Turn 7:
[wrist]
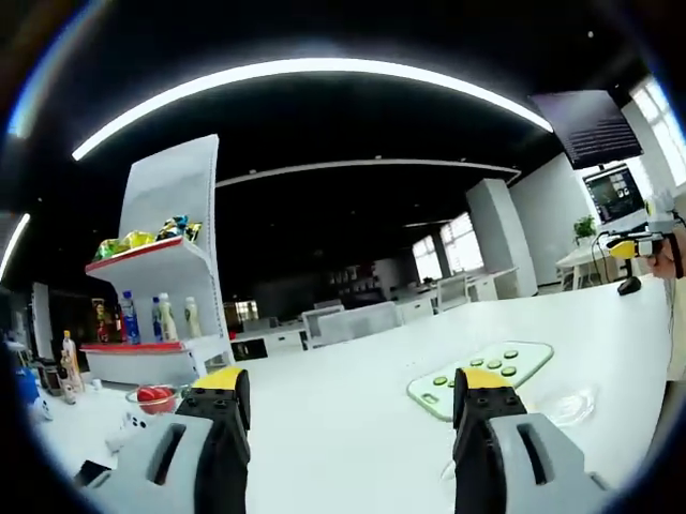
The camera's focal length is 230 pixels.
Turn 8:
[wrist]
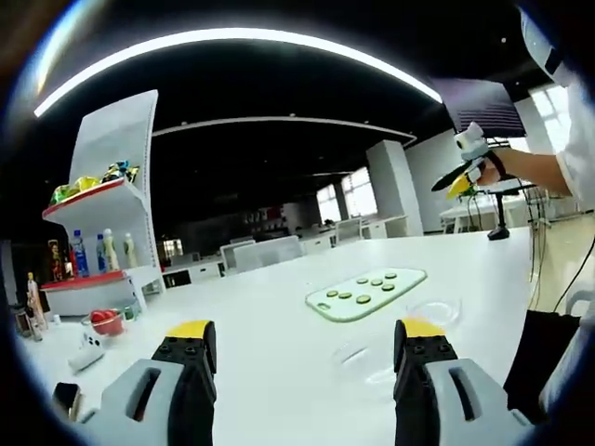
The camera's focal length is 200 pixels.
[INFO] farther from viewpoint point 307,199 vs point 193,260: Point 307,199
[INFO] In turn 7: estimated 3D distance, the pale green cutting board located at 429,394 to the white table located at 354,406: 14.4 cm
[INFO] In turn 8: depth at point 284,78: 205.0 cm
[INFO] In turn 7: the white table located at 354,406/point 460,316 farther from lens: Point 460,316
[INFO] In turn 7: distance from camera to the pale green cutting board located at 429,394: 33.7 cm
